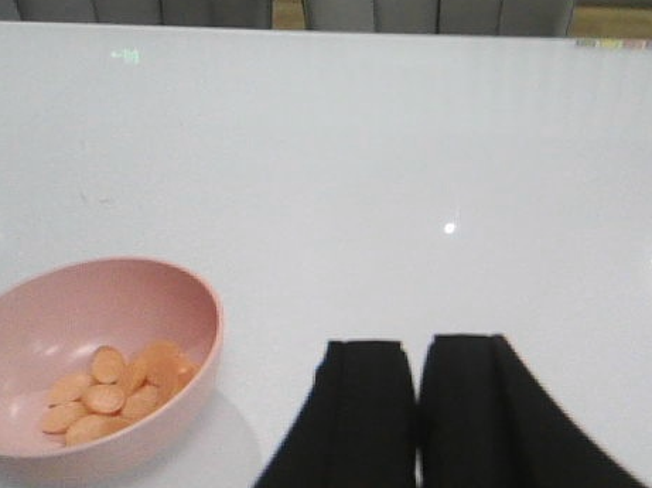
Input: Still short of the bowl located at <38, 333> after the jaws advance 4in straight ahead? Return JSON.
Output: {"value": true}
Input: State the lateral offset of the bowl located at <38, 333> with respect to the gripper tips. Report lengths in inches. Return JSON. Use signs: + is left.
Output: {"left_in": 7.7}
